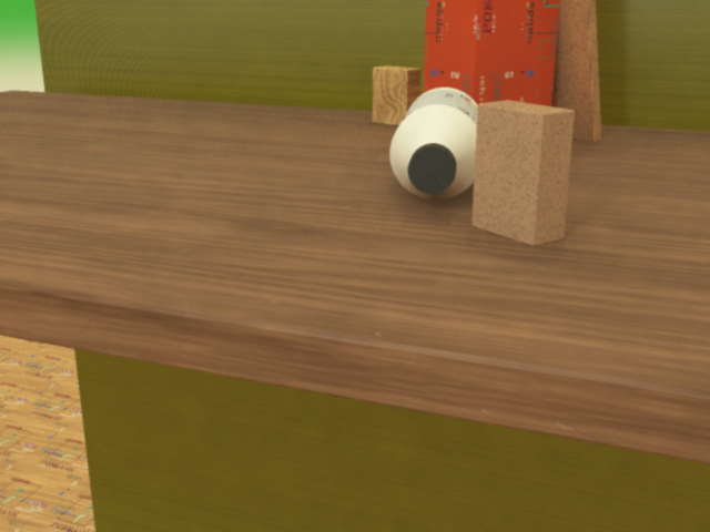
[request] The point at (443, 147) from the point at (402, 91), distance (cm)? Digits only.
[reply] 35.5
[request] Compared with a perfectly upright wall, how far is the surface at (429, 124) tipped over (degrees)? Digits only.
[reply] 59
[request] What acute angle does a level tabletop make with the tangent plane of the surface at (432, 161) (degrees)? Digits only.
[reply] 90
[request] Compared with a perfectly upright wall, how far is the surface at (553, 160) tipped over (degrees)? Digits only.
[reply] 0
